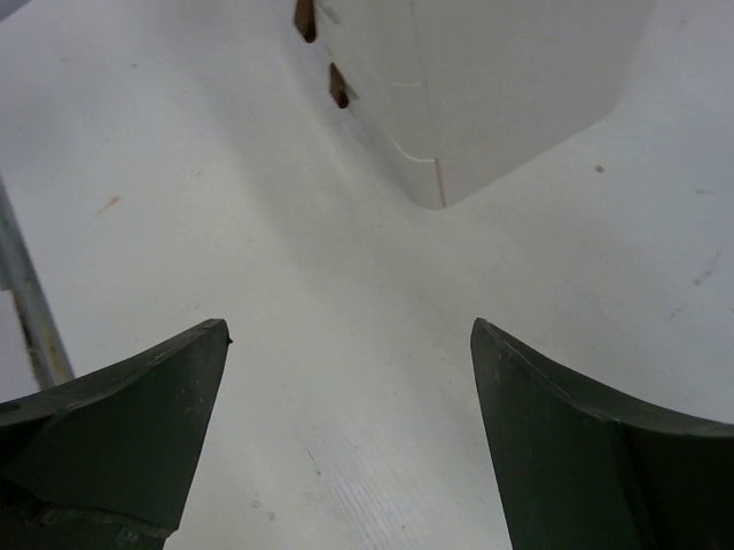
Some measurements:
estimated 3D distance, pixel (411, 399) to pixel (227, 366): 160 millimeters
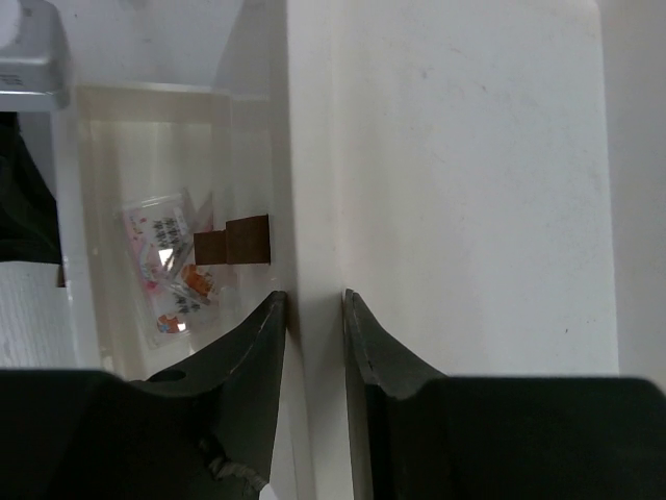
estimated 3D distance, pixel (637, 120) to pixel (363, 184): 150 millimeters
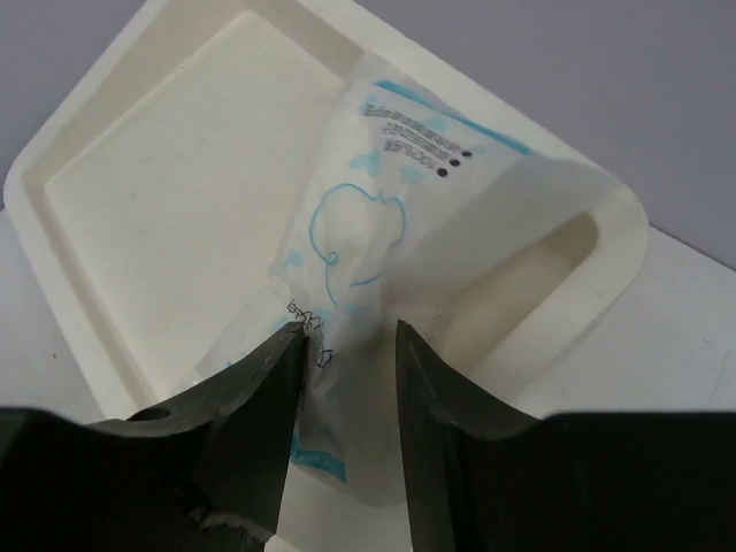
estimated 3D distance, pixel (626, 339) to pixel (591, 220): 275 millimeters
